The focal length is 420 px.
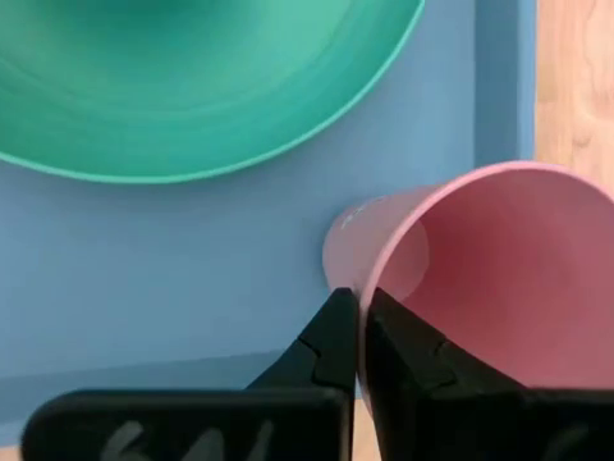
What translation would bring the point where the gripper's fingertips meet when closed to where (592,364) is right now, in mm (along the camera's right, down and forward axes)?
(65, 17, 1)

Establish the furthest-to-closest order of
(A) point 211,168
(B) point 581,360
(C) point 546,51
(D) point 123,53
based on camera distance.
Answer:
(C) point 546,51, (D) point 123,53, (A) point 211,168, (B) point 581,360

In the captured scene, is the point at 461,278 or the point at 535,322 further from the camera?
the point at 461,278

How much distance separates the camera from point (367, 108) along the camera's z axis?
20.7 cm

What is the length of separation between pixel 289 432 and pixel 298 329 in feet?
0.56

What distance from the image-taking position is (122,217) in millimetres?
186

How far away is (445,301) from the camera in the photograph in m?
0.17

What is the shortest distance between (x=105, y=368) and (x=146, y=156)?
98mm

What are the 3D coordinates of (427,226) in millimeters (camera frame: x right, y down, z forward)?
(54, -2, 182)

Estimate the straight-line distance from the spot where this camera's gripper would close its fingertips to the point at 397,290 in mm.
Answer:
87

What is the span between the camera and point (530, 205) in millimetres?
122

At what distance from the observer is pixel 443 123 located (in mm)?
216

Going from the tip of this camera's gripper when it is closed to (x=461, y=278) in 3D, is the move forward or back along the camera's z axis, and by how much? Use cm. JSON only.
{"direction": "forward", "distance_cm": 5.7}

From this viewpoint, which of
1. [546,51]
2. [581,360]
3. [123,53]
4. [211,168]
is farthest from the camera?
[546,51]

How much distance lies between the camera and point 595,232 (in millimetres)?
110

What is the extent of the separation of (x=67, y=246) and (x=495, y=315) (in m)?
0.18

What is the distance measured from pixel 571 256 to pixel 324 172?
0.377 ft

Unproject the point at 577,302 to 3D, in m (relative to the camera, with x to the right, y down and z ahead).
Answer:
(0.079, 0.021, 0.119)

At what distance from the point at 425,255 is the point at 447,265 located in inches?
0.57

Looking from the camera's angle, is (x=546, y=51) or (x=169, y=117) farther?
(x=546, y=51)

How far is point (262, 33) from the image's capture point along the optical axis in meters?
0.19

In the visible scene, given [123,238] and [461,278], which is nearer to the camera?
[461,278]

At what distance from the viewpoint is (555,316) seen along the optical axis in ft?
0.41

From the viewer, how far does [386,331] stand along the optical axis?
7.8 cm

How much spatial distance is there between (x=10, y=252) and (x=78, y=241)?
0.03 meters

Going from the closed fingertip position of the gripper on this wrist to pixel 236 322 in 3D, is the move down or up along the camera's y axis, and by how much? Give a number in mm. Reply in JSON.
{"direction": "down", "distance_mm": 25}

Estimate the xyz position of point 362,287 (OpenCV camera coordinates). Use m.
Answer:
(0.013, 0.013, 0.094)
